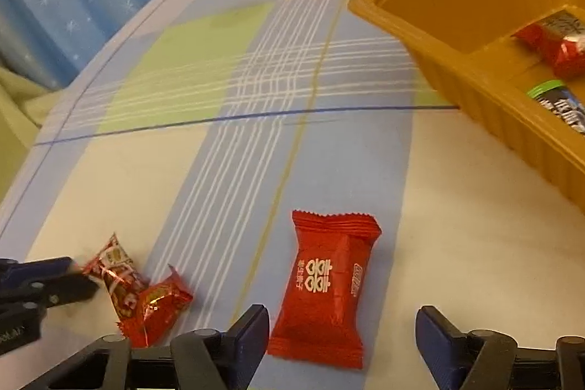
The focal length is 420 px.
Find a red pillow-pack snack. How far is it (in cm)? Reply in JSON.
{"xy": [314, 328], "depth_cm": 16.3}
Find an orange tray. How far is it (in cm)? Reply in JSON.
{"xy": [455, 10], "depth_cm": 23.3}
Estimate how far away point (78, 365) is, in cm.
7.1
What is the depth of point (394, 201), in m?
0.212
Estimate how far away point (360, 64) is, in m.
0.284
